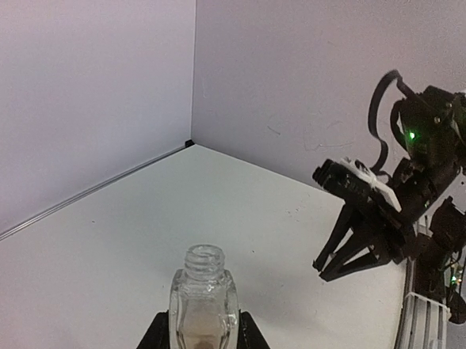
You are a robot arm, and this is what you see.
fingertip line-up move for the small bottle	Left by 0.1 cm / up by 2.1 cm.
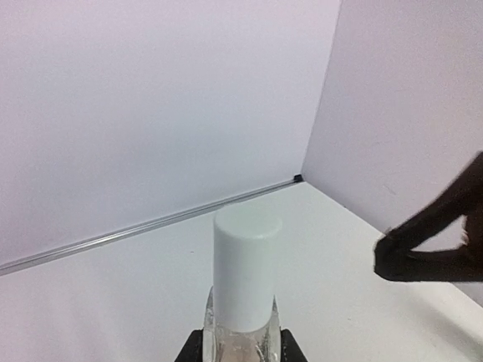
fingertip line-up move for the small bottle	Left by 0.1 cm / up by 2.4 cm.
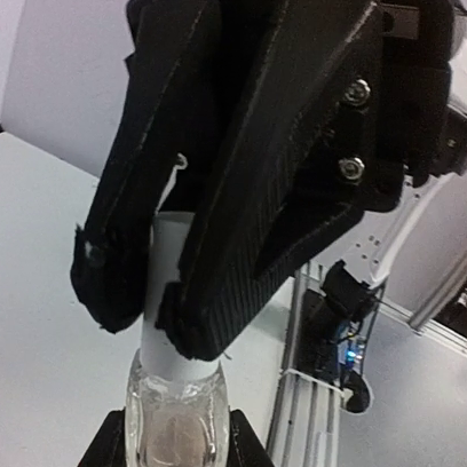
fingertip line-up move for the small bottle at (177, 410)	Left by 0.1 cm / up by 2.4 cm.
